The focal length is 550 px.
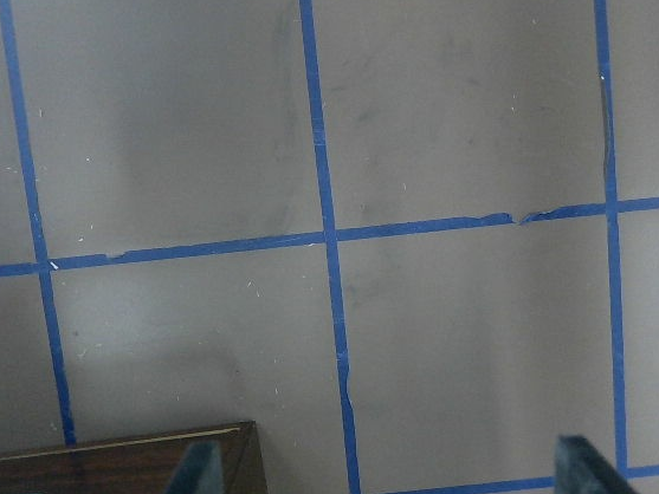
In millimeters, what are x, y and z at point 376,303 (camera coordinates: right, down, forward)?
(41, 48, 469)

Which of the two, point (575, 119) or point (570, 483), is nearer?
point (570, 483)

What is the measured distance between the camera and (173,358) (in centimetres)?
47.7

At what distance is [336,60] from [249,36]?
7.3 cm

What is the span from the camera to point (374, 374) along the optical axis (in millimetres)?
476

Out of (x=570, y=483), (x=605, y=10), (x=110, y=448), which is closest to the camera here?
(x=570, y=483)

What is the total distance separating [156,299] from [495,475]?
33.5cm

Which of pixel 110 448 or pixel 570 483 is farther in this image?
pixel 110 448

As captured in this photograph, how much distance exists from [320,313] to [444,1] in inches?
10.85

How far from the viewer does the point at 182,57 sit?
449 mm

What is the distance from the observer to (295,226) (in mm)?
463

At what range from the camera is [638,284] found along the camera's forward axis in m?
0.46

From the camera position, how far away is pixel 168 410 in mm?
482

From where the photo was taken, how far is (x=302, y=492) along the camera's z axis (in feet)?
1.60

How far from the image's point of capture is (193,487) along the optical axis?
12.1cm

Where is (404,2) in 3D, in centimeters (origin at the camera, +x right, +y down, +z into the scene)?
(6.0, -19.6, 44.2)

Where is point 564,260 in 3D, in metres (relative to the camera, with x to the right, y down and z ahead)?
(0.200, 0.012, 0.463)

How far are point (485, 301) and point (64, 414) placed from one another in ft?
1.25

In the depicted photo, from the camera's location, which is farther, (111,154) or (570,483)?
(111,154)

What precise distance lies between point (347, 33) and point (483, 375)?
310mm

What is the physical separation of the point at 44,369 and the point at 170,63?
0.930 feet

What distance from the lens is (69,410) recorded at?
0.48m

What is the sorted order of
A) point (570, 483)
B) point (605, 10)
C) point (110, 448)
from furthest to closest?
point (110, 448) > point (605, 10) > point (570, 483)
